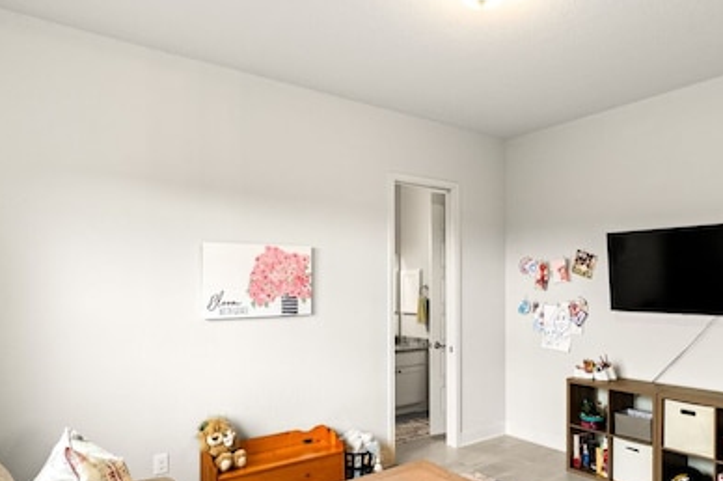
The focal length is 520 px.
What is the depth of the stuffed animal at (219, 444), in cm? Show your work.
Opposite edges: (209, 418), (231, 470)
True span ≈ 33.5 cm
Span in pixels = √((231 − 209)² + (470 − 418)²) = 56 px
Distance from the camera = focal length × true span ÷ span in pixels = 520 × 33.5 ÷ 56 = 311.1 cm
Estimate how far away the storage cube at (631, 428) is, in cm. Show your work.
Opposite edges: (614, 426), (651, 426)
True span ≈ 26.0 cm
Span in pixels = 651 − 614 = 37 px
Distance from the camera = focal length × true span ÷ span in pixels = 520 × 26.0 ÷ 37 = 365.4 cm
